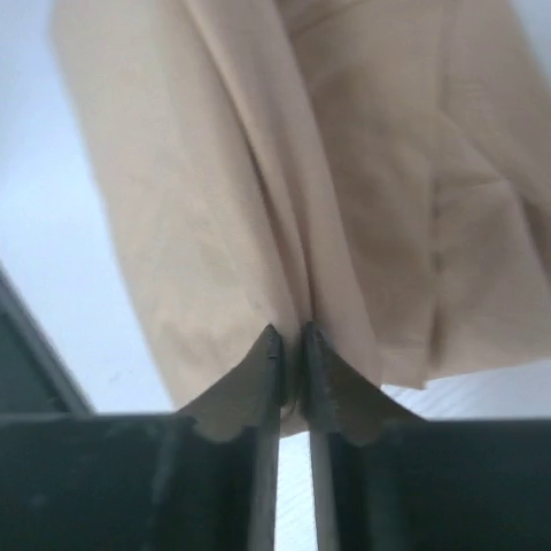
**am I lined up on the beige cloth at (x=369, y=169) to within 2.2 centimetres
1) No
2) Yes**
1)

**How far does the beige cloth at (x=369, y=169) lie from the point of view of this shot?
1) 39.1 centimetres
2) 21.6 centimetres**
2)

